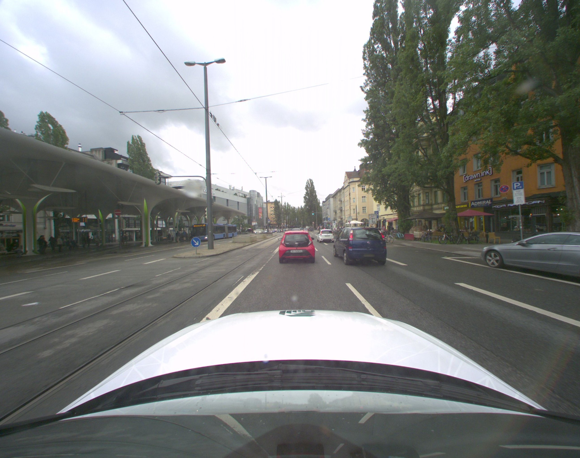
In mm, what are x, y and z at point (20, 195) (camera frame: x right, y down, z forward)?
(-24143, -2812, 19122)

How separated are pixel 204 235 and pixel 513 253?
35207 mm

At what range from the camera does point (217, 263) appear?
1008cm

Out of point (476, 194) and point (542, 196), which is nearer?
point (542, 196)

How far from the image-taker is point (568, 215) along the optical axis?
10.4 meters

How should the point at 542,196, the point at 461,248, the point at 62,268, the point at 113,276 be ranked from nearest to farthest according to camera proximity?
1. the point at 113,276
2. the point at 62,268
3. the point at 461,248
4. the point at 542,196

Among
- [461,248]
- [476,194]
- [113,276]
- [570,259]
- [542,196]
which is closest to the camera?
[570,259]

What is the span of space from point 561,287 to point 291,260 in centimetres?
834

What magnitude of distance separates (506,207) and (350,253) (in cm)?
2034

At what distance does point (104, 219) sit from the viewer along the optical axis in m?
35.9

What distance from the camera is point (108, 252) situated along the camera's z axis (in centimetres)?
2325

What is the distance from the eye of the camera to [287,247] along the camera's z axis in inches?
363

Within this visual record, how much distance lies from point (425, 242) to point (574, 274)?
14.3 m

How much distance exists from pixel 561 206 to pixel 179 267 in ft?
59.1

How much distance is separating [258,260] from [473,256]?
11.2m

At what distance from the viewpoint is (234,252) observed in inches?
583

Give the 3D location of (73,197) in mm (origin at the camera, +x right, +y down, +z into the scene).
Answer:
(-31917, -4357, 31365)

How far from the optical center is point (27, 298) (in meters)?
5.14

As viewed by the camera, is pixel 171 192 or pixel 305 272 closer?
pixel 305 272

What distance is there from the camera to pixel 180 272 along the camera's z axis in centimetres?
793

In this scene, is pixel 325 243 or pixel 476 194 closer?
pixel 325 243

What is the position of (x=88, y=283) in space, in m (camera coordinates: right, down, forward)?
(-6.15, 1.65, 6.51)

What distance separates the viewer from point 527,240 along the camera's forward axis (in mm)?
7195
